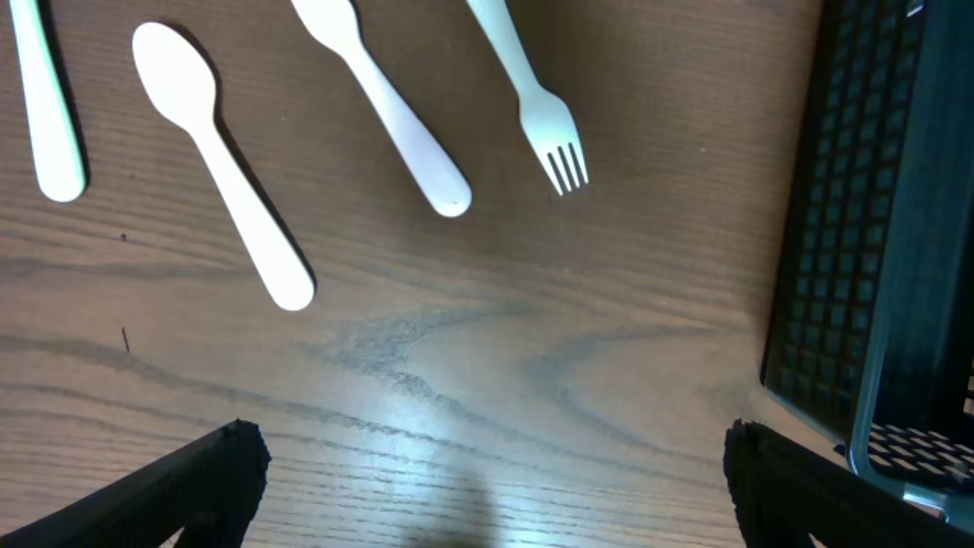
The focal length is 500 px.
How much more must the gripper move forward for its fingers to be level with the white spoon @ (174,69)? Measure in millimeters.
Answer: Close to 205 mm.
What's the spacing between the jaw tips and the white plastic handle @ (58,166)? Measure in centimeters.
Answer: 28.6 cm, roughly.
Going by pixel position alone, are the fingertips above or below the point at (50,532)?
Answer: In the photo, the fingertips are above the point at (50,532).
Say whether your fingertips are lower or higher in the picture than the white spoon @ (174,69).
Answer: The fingertips are lower in the picture.
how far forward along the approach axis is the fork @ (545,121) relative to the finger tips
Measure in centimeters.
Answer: Looks like 19.9 cm.
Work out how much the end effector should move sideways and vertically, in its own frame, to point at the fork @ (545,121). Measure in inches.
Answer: Go 1.1 in right and 1.2 in up.
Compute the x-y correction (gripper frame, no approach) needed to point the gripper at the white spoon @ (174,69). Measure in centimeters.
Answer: Shift 16.5 cm left and 5.6 cm up.
